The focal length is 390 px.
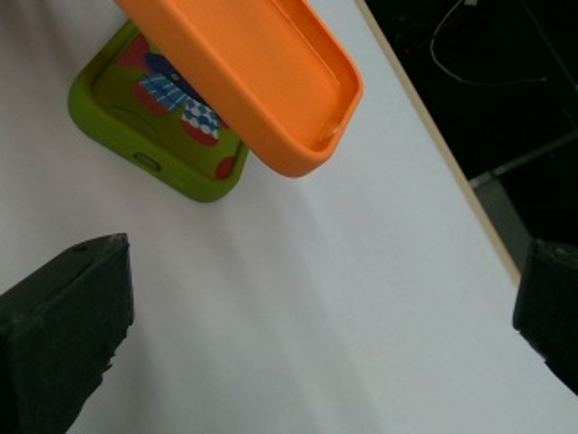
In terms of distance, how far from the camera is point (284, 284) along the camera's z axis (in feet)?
0.611

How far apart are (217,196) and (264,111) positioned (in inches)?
3.14

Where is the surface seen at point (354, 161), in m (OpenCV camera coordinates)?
(0.046, -0.039, 0.277)

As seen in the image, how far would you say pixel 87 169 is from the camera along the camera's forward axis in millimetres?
145

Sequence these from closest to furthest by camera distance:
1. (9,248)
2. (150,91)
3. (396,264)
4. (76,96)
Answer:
1. (9,248)
2. (76,96)
3. (150,91)
4. (396,264)

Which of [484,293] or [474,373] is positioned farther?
[484,293]

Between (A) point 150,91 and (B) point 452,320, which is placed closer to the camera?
(A) point 150,91

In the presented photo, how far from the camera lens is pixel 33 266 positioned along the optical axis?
12.0 cm

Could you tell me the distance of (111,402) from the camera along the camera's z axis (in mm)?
119

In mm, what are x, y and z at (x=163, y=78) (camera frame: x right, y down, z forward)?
(-56, -62, 173)

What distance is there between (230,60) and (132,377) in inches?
4.15

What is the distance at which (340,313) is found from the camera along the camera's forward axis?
8.00 inches

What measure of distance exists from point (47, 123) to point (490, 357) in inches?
12.26

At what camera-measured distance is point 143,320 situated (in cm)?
13.6

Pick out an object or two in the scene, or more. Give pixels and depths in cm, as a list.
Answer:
- orange case (250, 69): 12.3 cm
- green case (167, 116): 16.5 cm

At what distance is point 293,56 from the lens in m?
0.142

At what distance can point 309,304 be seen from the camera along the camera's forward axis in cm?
19.2

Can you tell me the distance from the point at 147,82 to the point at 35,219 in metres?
0.074
